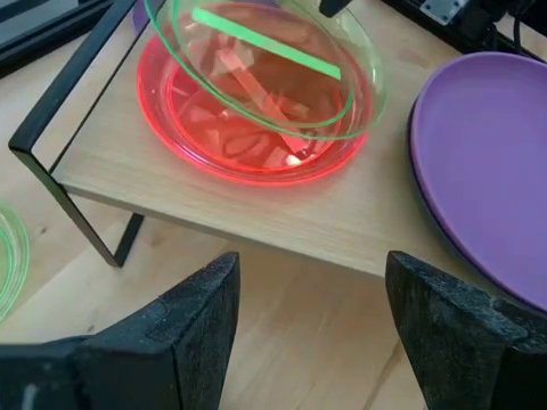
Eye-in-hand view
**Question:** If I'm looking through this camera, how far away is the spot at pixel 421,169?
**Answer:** 9 inches

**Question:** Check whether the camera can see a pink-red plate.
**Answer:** yes

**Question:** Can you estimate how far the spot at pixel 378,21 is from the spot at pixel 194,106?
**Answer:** 18 inches

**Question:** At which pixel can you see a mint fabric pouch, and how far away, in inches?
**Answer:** can't see any mint fabric pouch

